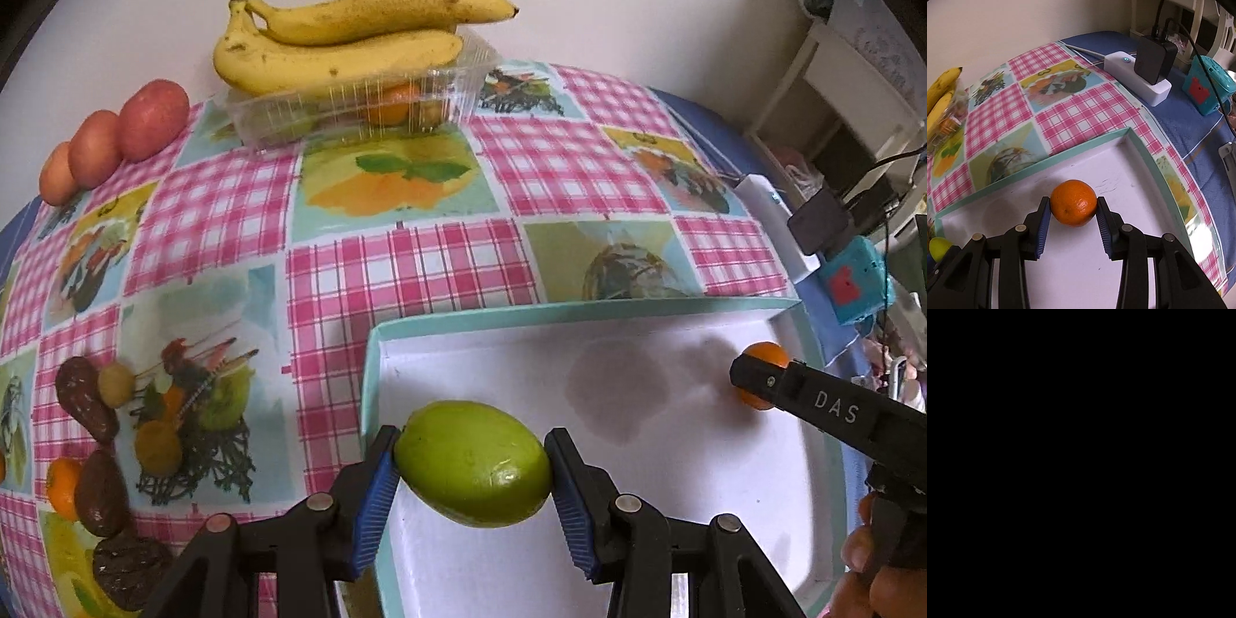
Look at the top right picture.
1. the orange @ x=1074, y=206 vs the surface at x=1035, y=188, which is further away
Reply in plain English.
Between the orange @ x=1074, y=206 and the surface at x=1035, y=188, the more distant from the lens is the surface at x=1035, y=188.
2. Give me the depth of the surface at x=1105, y=262. Report lengths in centimeters. Reply in plain English.
From the lens, the surface at x=1105, y=262 is about 11.7 cm away.
3. I wonder if the surface at x=1109, y=219 is further away from the camera than the surface at x=1094, y=235. Write 1 for yes and 0 for no.
0
4. Seen from the camera, which is farther off, the surface at x=1115, y=71 or the surface at x=1184, y=131? Reply in plain English.
Comparing the surface at x=1184, y=131 and the surface at x=1115, y=71, the more distant object is the surface at x=1115, y=71.
5. What's the camera depth reading for the surface at x=1080, y=225, in centimeters? Reply in plain English.
The depth of the surface at x=1080, y=225 is 10.6 cm.
6. how far the orange @ x=1074, y=206 from the surface at x=1184, y=131
Report lengths in centimeters. Reply in plain English.
The distance from the orange @ x=1074, y=206 to the surface at x=1184, y=131 is 18.1 cm.
